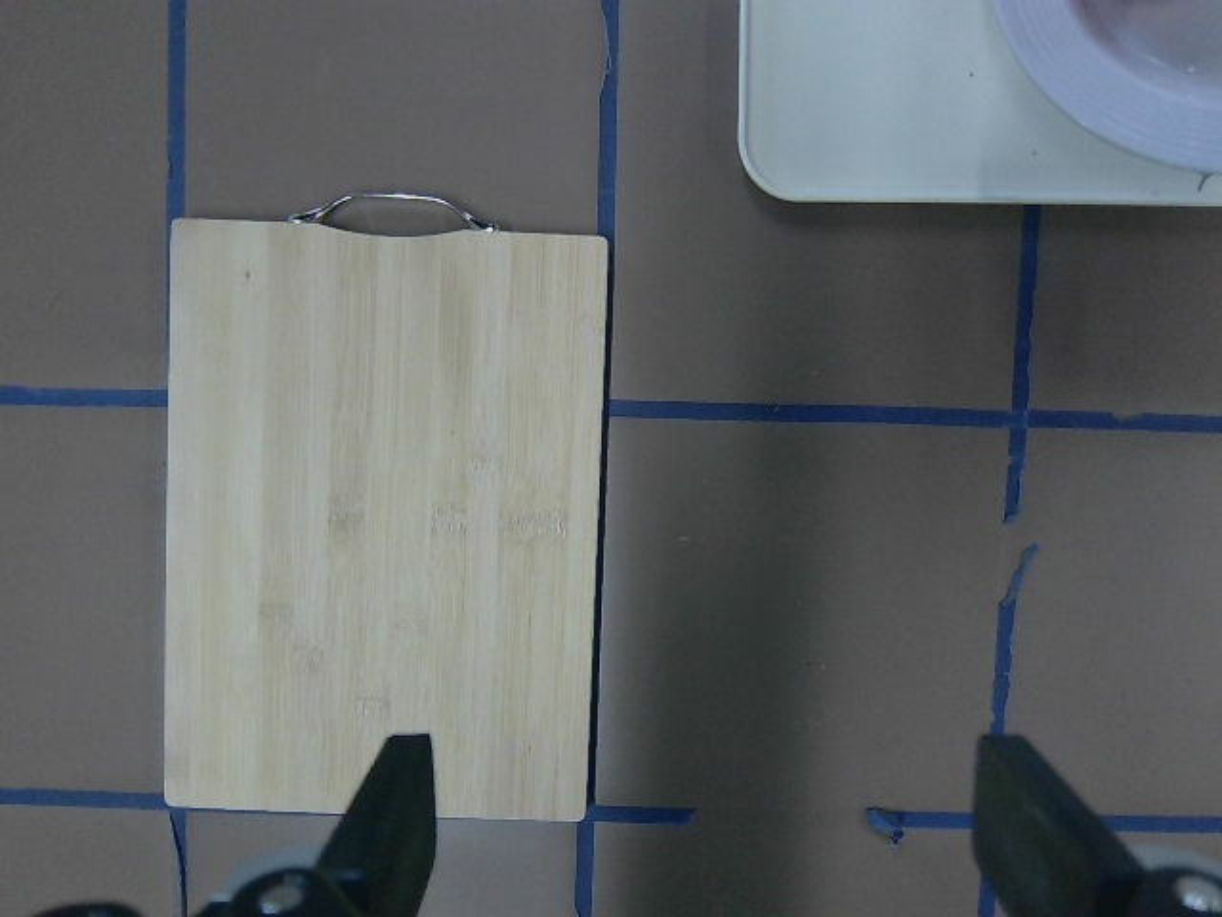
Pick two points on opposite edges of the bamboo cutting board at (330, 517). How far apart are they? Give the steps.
Physical size ≈ 24.2 cm
Edge pixels: (168, 512), (596, 527)
Apparent size = √((596 - 168)² + (527 - 512)²) = 428 px
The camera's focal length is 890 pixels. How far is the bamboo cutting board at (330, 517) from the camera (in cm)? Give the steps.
Depth = focal length × physical size / apparent size = 890 × 24.2 / 428 = 50.3 cm
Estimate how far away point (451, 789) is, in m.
0.510
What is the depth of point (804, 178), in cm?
49.5
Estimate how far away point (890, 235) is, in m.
0.500
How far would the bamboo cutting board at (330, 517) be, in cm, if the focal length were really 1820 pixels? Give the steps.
Depth = focal length × physical size / apparent size = 1820 × 24.2 / 428 = 102.9 cm
